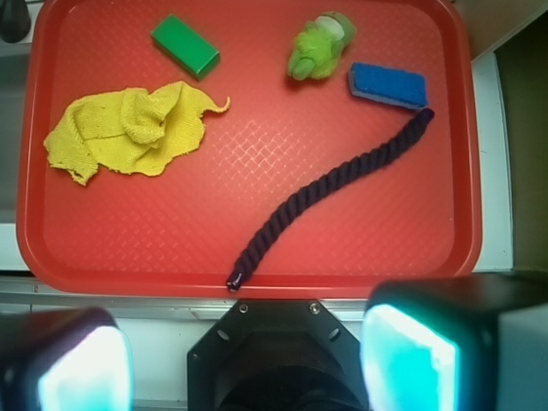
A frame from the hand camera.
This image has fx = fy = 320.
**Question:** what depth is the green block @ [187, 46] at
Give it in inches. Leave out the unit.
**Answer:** 10.8

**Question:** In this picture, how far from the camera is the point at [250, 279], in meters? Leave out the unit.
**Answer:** 0.260

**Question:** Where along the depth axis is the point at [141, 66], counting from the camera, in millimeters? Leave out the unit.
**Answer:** 281

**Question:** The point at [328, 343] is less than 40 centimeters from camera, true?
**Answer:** yes

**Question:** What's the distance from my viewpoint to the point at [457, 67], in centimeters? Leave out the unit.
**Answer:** 29.6

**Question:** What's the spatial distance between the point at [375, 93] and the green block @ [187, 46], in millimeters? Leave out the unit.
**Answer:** 168

